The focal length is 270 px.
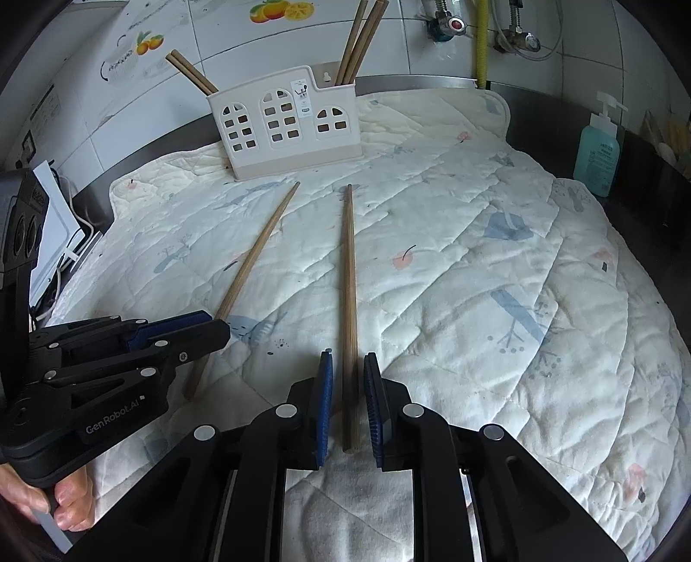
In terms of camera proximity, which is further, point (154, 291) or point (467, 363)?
point (154, 291)

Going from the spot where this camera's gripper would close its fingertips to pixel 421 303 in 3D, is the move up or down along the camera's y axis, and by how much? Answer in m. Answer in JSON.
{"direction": "up", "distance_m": 0.031}

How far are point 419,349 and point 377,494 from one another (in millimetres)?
73

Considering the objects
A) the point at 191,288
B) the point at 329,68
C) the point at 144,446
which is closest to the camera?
the point at 144,446

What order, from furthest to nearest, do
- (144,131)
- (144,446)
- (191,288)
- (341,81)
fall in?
(144,131)
(341,81)
(191,288)
(144,446)

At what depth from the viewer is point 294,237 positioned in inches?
8.37

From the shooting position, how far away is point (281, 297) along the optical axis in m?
0.169

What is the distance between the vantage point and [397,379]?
0.393ft

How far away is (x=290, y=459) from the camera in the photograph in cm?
6.6

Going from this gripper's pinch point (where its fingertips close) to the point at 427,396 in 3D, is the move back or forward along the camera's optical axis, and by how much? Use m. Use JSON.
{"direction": "back", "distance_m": 0.018}

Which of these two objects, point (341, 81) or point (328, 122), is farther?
point (328, 122)

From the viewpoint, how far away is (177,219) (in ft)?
0.979

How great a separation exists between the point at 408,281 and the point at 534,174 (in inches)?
10.36

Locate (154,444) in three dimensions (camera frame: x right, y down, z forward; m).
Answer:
(-0.110, 0.087, 0.106)

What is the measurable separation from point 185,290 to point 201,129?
1.079 feet

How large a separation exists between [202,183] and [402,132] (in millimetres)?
338

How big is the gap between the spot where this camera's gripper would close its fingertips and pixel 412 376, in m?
0.033

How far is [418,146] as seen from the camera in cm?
33.8

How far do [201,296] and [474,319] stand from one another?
18.7cm

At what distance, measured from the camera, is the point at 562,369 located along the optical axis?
0.331 feet

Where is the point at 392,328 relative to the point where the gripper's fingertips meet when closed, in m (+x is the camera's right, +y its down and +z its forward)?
(0.025, -0.018, 0.011)

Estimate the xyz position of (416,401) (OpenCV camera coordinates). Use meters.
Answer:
(0.032, 0.049, 0.111)

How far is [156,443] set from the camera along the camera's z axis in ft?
0.349

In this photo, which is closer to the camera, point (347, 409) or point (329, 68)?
point (347, 409)

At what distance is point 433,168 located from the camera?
0.277 metres

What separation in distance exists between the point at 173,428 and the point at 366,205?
0.227m

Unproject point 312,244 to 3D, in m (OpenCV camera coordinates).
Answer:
(-0.025, -0.038, 0.203)
